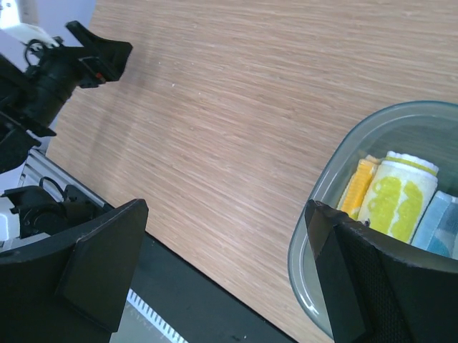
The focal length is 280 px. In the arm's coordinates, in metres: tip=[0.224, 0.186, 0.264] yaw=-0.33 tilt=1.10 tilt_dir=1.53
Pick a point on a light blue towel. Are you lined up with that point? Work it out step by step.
Light blue towel: pixel (436, 232)
Spot straight below the gripper: (322, 211)
Gap right in the image ≈ 0.117 m
Gap up in the image ≈ -0.022 m
Image right, in the arm's axes = (cos(yaw), sin(yaw)) = (cos(-0.33), sin(-0.33)) = (0.946, -0.324)
Image up, in the arm's axes = (-sin(yaw), cos(yaw)) = (0.324, 0.946)
Move = gap right × image right + gap up × image up = 0.117 × (0.946, -0.324) + (-0.022) × (0.324, 0.946) = (0.104, -0.059) m
Goal = tip + move = (0.224, 0.186) + (0.104, -0.059) = (0.328, 0.127) m
Length of the move = √(0.104² + (-0.059)²) = 0.120 m
Lined up (within 0.02 m)? 0.120 ≥ 0.02, so no
